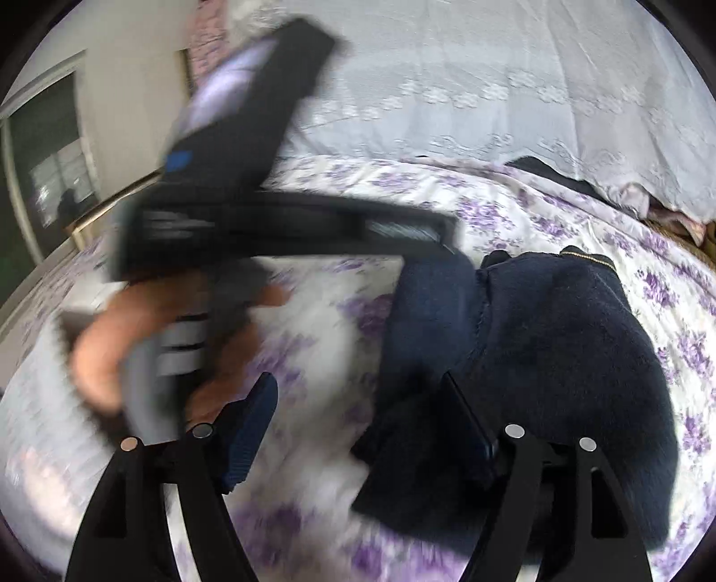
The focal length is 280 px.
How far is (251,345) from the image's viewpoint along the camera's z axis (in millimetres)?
123

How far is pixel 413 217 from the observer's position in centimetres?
10.5

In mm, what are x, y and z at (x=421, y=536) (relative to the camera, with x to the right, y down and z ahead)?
(27, 102, 86)

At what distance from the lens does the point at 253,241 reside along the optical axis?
0.250 feet

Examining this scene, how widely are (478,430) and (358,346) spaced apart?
11.9 centimetres

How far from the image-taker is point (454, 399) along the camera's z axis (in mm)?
93

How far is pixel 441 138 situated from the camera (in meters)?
0.469

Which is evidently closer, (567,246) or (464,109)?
(567,246)

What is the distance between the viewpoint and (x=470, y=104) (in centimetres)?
38.8

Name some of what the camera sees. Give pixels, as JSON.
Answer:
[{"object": "dark navy knitted garment", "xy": [551, 358]}]

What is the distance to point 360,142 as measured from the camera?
23.11 inches

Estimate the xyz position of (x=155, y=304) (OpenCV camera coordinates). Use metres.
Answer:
(-0.058, 0.000, 0.062)

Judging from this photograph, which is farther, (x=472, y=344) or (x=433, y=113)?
(x=433, y=113)

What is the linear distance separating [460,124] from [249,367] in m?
0.541

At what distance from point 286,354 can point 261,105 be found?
152 mm

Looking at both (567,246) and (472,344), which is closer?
(472,344)

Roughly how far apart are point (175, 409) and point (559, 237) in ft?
1.189

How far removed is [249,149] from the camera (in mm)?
70
